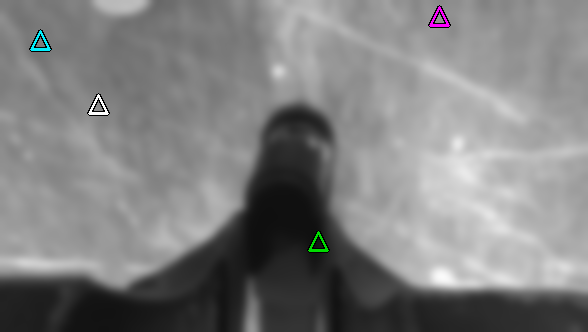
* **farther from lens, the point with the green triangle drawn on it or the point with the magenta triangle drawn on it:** The point with the magenta triangle drawn on it.
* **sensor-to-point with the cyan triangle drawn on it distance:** 17.2 centimeters.
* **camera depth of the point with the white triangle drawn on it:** 18.0 centimeters.
